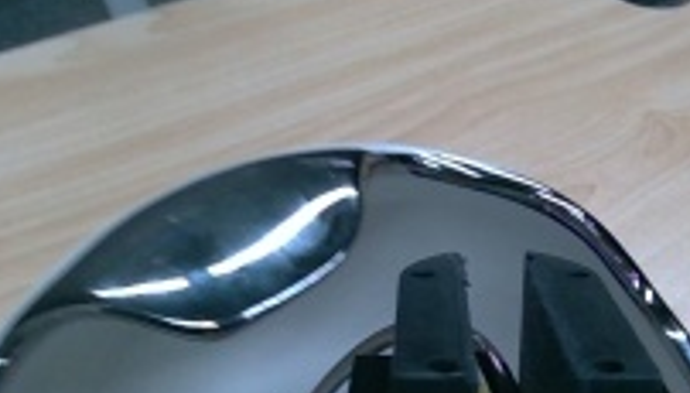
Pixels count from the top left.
Say the depth of point <616, 391>. Use mm.
71 millimeters
So how far is point <589, 377> from point <572, 329>? Use mm.
11 millimeters
Roughly how far is point <616, 391> from point <582, 350> in the actual scene? Use mm.
7 millimeters
What's the camera's distance to point <589, 377>? Use mm.
72 millimeters
So how far away from us is point <572, 329> in this picture? Use mm.
82 millimeters
